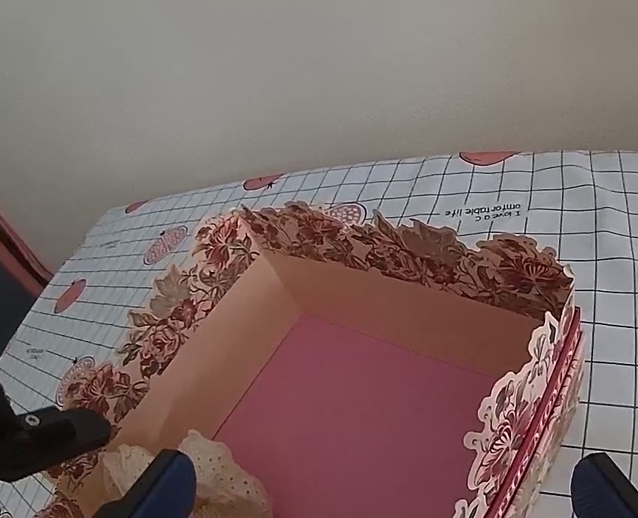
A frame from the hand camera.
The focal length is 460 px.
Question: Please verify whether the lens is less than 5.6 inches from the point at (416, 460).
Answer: No

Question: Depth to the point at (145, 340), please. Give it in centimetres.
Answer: 26.1 centimetres

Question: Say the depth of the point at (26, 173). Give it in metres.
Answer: 0.910 metres

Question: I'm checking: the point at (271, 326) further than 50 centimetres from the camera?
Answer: No

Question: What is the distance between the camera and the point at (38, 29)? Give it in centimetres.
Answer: 59.5 centimetres

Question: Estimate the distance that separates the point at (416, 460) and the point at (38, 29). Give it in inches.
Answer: 32.8 inches

